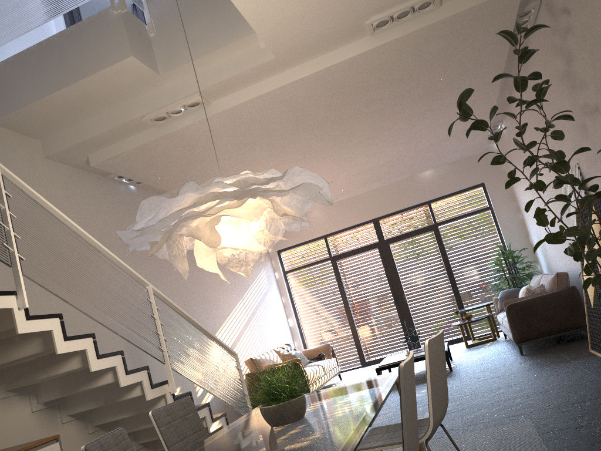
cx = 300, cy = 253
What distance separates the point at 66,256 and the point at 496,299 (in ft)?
23.7

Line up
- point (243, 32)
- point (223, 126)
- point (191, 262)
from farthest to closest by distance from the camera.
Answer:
point (191, 262) > point (223, 126) > point (243, 32)

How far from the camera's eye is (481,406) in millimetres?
4770

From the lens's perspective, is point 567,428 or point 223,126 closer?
point 567,428

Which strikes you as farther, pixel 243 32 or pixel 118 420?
pixel 118 420

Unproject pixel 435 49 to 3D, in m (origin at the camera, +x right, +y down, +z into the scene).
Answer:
(1.35, -2.04, 5.19)

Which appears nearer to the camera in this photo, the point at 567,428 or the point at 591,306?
the point at 567,428

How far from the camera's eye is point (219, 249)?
8.35 feet

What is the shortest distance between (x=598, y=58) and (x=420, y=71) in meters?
1.84

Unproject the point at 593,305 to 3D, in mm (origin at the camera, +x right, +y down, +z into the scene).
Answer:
(3132, 544, 5552)

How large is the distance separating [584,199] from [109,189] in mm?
5107

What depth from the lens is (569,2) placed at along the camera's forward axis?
440 centimetres

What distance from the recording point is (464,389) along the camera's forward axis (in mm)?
5733

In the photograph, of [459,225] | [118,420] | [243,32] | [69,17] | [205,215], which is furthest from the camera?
[459,225]

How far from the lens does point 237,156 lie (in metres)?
6.56

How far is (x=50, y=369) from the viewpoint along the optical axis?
13.0ft

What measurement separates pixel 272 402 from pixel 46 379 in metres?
2.51

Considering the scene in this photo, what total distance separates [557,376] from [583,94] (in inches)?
106

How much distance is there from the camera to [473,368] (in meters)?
6.91

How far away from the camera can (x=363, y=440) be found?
287 cm

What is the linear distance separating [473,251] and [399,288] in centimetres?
166

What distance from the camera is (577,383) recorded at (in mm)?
4634

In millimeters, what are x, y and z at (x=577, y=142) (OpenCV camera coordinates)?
(2865, -1150, 5380)
